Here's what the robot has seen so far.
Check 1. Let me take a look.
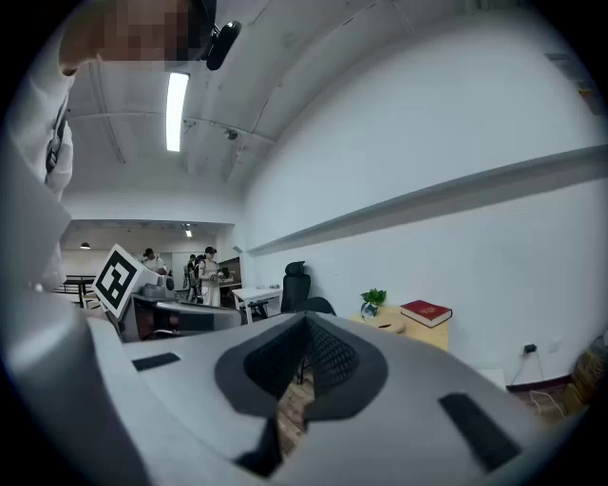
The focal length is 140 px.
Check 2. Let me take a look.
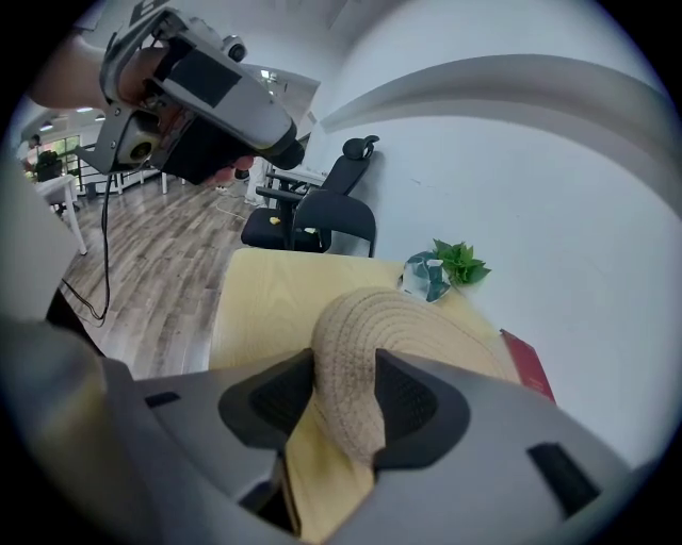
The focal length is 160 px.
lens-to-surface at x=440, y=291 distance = 0.34 meters
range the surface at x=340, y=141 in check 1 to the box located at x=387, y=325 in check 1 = 1.45 meters
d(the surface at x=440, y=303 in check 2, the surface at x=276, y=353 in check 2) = 0.38 meters
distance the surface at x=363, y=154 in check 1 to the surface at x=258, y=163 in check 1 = 2.37 meters
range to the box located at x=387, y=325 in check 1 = 0.61 meters
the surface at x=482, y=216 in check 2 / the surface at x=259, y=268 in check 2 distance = 0.63 meters
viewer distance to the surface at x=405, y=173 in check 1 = 0.76 meters
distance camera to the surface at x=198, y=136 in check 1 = 1.71 meters
